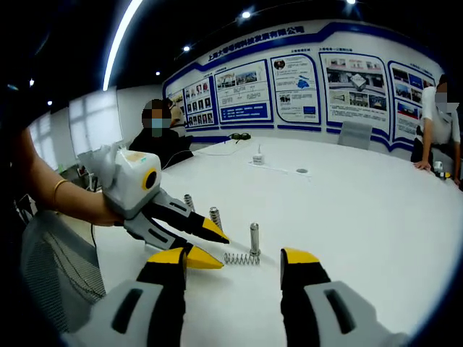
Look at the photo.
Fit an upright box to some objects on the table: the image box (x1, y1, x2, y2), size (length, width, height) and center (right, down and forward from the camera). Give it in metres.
- silver metal pin: [250, 223, 260, 257], [0.014, 0.008, 0.058], [0.032, 0.095, 0.197] m

